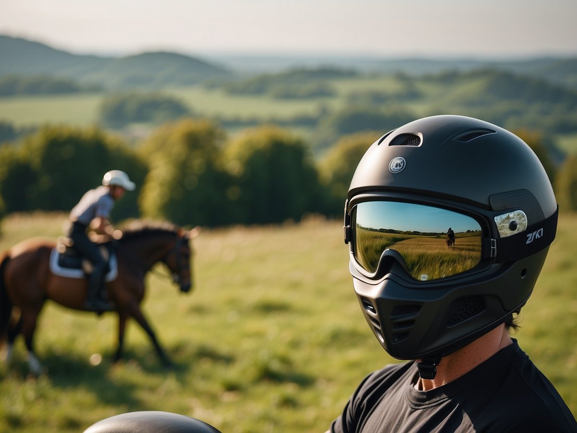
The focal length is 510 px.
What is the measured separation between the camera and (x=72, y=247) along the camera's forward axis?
282 inches

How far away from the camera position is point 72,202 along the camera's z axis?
138ft

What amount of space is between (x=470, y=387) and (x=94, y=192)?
6.43m

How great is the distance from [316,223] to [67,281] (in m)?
13.5

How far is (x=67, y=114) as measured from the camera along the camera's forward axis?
202 ft

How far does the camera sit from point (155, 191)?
135 ft

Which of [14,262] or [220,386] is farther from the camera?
[14,262]

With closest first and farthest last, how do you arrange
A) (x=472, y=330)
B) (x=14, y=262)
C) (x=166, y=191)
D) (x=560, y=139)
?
(x=472, y=330) → (x=14, y=262) → (x=166, y=191) → (x=560, y=139)

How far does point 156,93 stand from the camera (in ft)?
262

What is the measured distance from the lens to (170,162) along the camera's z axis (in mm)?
42361

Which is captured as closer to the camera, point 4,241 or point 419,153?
point 419,153

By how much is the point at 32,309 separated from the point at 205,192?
113 feet

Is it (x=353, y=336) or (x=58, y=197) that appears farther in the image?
(x=58, y=197)

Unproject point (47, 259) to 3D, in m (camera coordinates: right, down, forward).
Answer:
(-3.48, 0.62, 7.34)

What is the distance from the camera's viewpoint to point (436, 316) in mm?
1685

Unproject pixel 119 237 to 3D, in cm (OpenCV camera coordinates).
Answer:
(-253, 31, 761)

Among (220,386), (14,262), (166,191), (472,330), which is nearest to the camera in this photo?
(472,330)

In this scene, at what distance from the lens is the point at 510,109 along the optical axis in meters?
62.9

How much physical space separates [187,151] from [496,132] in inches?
1699

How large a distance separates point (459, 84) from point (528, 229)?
8437 cm

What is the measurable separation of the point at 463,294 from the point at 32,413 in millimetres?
5083

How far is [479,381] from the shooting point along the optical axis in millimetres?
1580

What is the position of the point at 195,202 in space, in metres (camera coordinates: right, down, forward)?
(-7.51, -1.11, 41.11)
